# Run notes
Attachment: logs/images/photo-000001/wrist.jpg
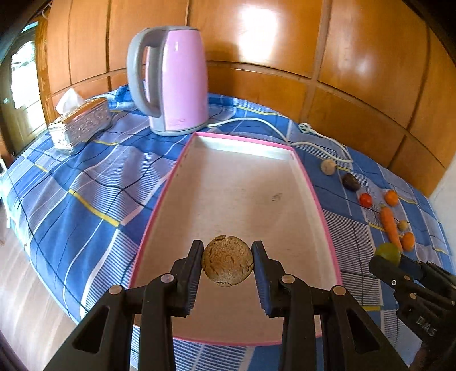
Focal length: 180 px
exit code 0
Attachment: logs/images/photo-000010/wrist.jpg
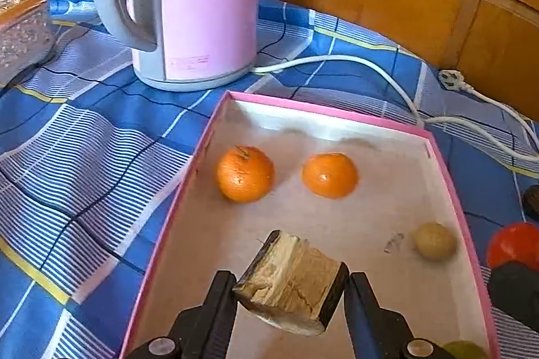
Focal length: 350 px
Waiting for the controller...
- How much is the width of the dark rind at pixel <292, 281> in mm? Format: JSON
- {"result_mm": 31}
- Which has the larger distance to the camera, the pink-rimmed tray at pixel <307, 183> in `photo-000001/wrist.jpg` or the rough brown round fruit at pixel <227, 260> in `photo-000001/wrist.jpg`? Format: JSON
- {"result": "pink-rimmed tray"}
